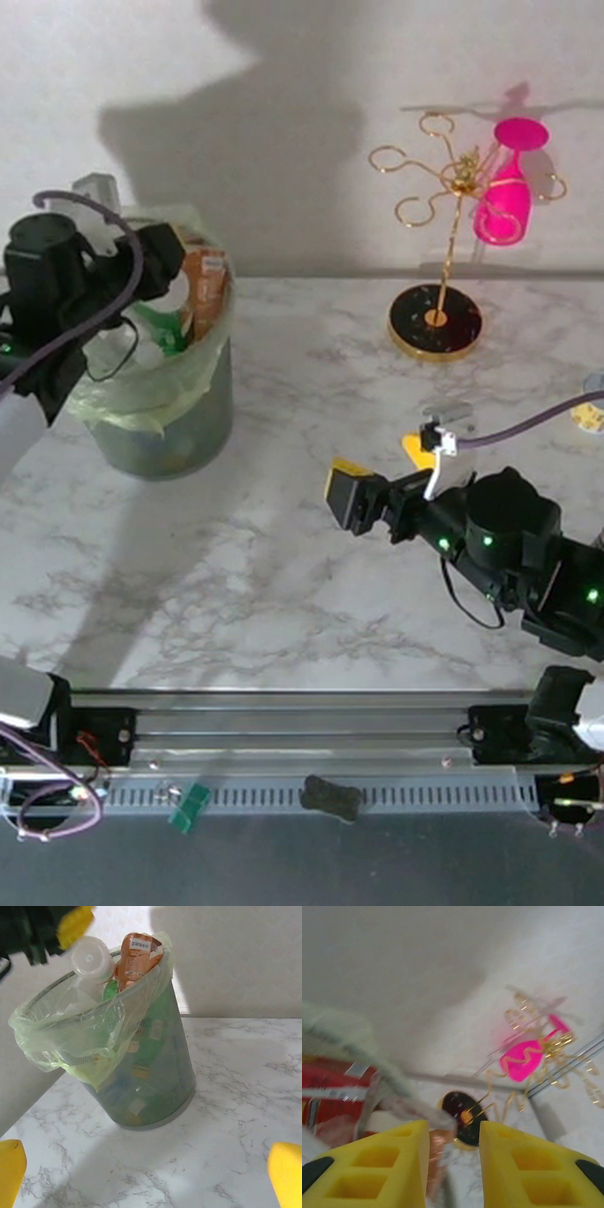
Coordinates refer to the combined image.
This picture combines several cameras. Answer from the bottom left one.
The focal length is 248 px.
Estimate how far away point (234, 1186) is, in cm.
36.0
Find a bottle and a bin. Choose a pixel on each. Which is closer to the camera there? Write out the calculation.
Bottle: at (133, 975), depth ≈ 33.8 cm
Bin: at (161, 1088), depth ≈ 43.1 cm
Compare the depths: 33.8 < 43.1
Answer: bottle
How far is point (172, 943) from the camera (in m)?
0.65
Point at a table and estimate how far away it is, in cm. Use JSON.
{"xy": [246, 1114], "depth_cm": 44.2}
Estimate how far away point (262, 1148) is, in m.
0.39
